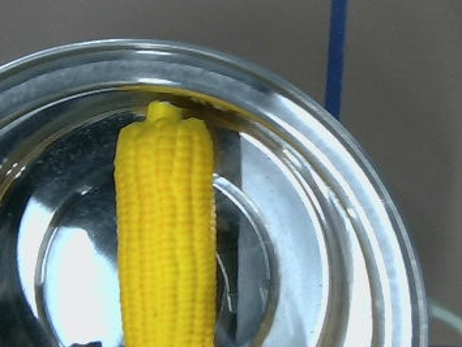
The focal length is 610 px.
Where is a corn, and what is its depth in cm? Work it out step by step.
Position in the image: (166, 150)
Edges: (119, 274), (214, 272)
Apparent size = √((214 − 119)² + (274 − 272)²) = 95 px
True size ≈ 4.5 cm
Distance from the camera = focal length × true size / apparent size = 610 × 4.5 / 95 = 28.9 cm
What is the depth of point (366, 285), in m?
0.284
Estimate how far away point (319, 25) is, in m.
0.375
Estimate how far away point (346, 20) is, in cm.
37.5
